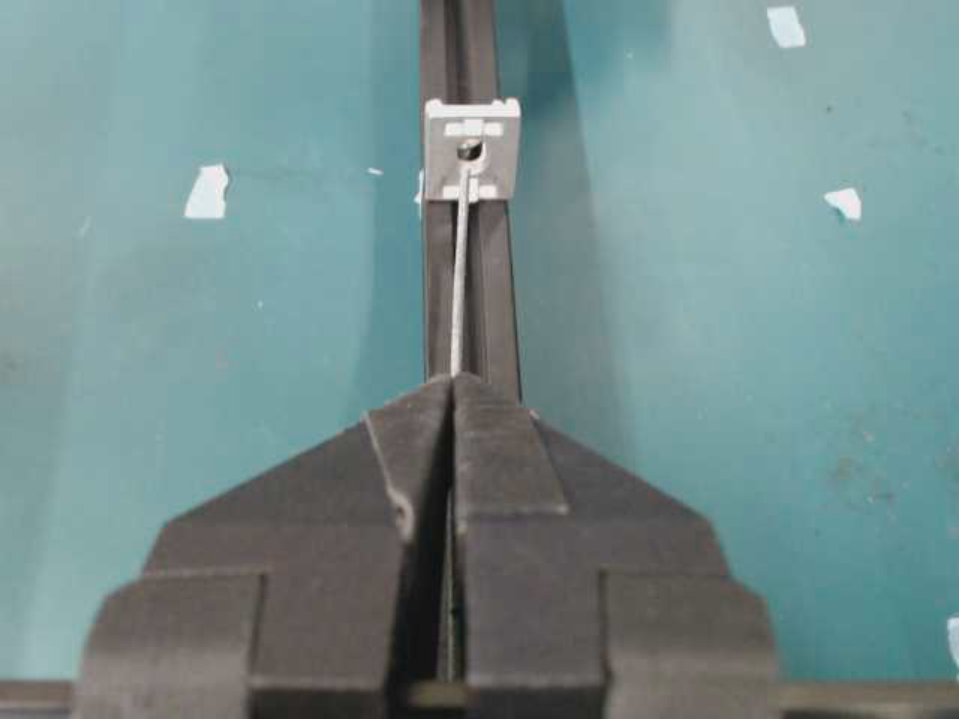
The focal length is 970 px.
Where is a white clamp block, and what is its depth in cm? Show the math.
Position in the image: (454, 126)
Edges: (426, 150), (517, 150)
Span in the image = 517 − 426 = 91 px
Real span ≈ 2.0 cm
Depth = focal length × real span ÷ span in the image = 970 × 2.0 ÷ 91 = 21.3 cm
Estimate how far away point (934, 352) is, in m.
0.252
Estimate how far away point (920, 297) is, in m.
0.260
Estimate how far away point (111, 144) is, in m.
0.276
